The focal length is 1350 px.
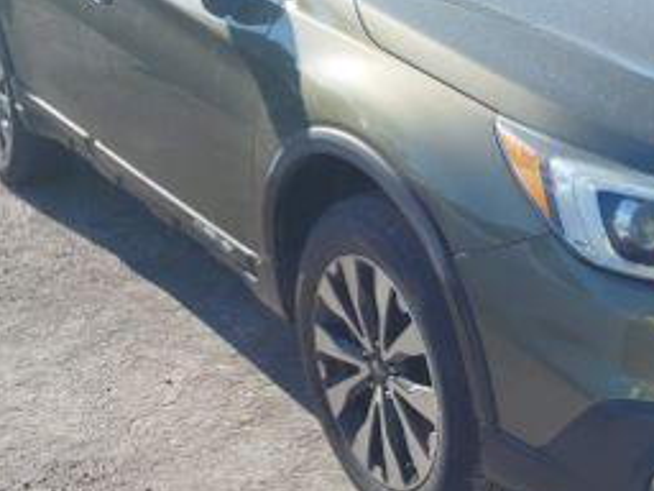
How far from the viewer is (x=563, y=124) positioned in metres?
2.77

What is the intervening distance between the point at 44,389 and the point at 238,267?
0.83 metres

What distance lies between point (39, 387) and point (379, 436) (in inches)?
55.5

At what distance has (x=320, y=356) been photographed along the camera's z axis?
3.54 m

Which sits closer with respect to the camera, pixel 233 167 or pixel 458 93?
pixel 458 93

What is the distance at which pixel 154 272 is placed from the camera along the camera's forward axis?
5.15m

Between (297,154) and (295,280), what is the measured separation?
0.42 meters

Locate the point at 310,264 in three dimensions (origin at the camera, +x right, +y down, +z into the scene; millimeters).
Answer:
(-39, 47, 3457)

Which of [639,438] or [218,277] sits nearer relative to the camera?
[639,438]

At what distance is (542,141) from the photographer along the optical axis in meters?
2.76

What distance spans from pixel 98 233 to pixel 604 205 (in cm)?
323

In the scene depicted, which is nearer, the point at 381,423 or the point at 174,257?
the point at 381,423

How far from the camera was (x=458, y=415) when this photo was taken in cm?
300

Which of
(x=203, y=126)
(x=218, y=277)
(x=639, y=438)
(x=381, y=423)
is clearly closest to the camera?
(x=639, y=438)

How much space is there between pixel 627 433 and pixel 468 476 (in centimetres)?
55

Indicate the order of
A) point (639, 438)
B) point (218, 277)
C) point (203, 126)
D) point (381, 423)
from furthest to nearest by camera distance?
1. point (218, 277)
2. point (203, 126)
3. point (381, 423)
4. point (639, 438)

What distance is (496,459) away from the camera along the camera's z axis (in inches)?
115

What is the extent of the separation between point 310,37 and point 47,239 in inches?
95.6

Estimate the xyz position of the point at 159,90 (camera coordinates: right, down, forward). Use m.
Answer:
(-0.50, -0.47, 4.17)

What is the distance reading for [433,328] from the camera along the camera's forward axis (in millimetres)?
2981

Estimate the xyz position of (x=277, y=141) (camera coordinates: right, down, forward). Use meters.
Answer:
(-0.13, -0.27, 3.51)

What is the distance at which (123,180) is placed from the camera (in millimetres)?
4648

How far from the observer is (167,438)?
4.01 metres
